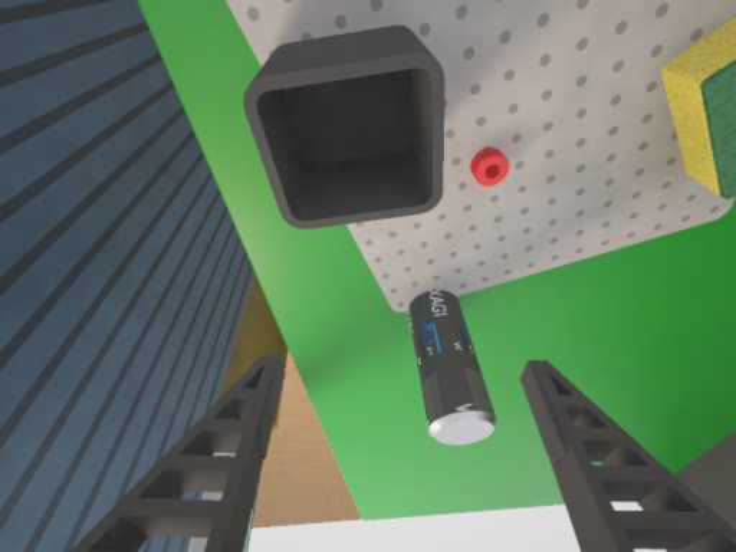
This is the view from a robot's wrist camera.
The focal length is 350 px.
Identify the one closer to the camera: the can at (449, 371) or the bin at (351, 127). Use a full sentence.
Comparing the can at (449, 371) and the bin at (351, 127), the smaller distance from the camera belongs to the bin.
Quick one: how much further out is the surface at (101, 373) than the gear at (492, 171)? Round it. Use a full sentence.
The distance from the camera to the surface at (101, 373) exceeds that to the gear at (492, 171) by 10in.
distance camera the surface at (493, 436)
Round it. Use a full sentence.
The distance from the camera to the surface at (493, 436) is 24in.
Tell me: the surface at (663, 109) or the surface at (400, 354), which is nearer the camera? Use a full sentence.
Comparing the surface at (663, 109) and the surface at (400, 354), the smaller distance from the camera belongs to the surface at (663, 109).
Estimate the camera's range to the surface at (541, 65). Round it. Use a full sentence.
From the lens, the surface at (541, 65) is about 9in away.
What's the camera depth reading for the surface at (641, 15)? Round it. Use a full sentence.
The z-distance from the camera to the surface at (641, 15) is 8in.
